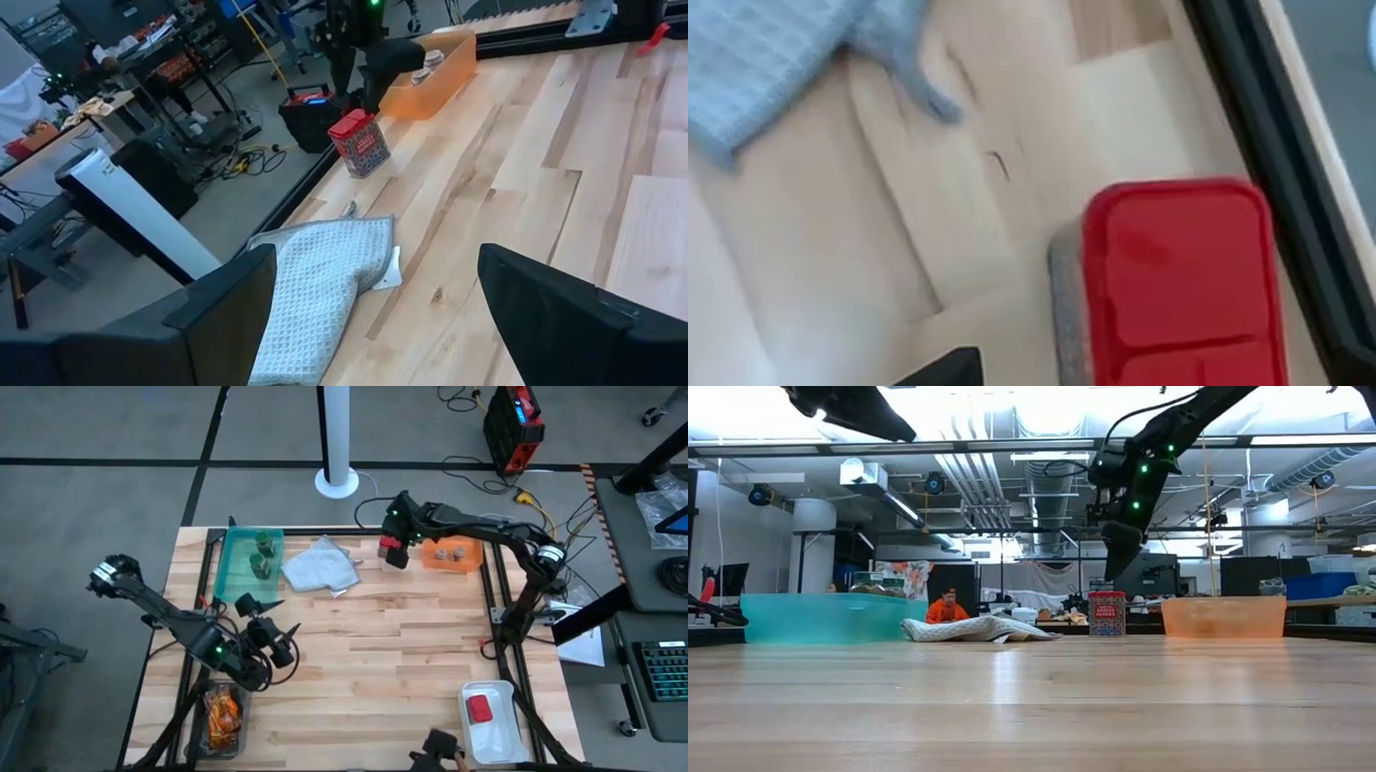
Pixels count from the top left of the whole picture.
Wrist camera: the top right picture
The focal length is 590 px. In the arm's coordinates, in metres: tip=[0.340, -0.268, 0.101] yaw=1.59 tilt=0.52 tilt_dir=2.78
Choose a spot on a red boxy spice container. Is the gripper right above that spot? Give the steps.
Red boxy spice container: at (1185, 318)
Spot straight below the gripper: (1139, 372)
Error right in the picture ≈ 0.011 m
Error up in the picture ≈ 0.013 m
Picture right, in the arm's axes = (cos(yaw), sin(yaw)) = (cos(1.59), sin(1.59)) = (-0.019, 1.000)
Picture up, in the arm's axes = (-sin(yaw), cos(yaw)) = (-1.000, -0.019)
Move = error right * picture right + error up * picture up = 0.011 * (-0.019, 1.000) + 0.013 * (-1.000, -0.019) = (-0.013, 0.011) m
Target = tip + move = (0.340, -0.268) + (-0.013, 0.011) = (0.327, -0.257) m
Distance to move = sqrt((-0.013)^2 + 0.011^2) = 0.017 m
Lined up (within 0.02 m)? 0.017 < 0.02, so yes
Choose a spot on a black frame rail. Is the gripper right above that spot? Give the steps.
Black frame rail: at (1266, 155)
Spot straight below the gripper: (1139, 372)
Error right in the picture ≈ 0.070 m
Error up in the picture ≈ 0.081 m
Picture right, in the arm's axes = (cos(yaw), sin(yaw)) = (cos(1.59), sin(1.59)) = (-0.019, 1.000)
Picture up, in the arm's axes = (-sin(yaw), cos(yaw)) = (-1.000, -0.019)
Move = error right * picture right + error up * picture up = 0.070 * (-0.019, 1.000) + 0.081 * (-1.000, -0.019) = (-0.082, 0.068) m
Target = tip + move = (0.340, -0.268) + (-0.082, 0.068) = (0.258, -0.200) m
Distance to move = sqrt((-0.082)^2 + 0.068^2) = 0.107 m
Lined up (within 0.02 m)? 0.107 >= 0.02, so no
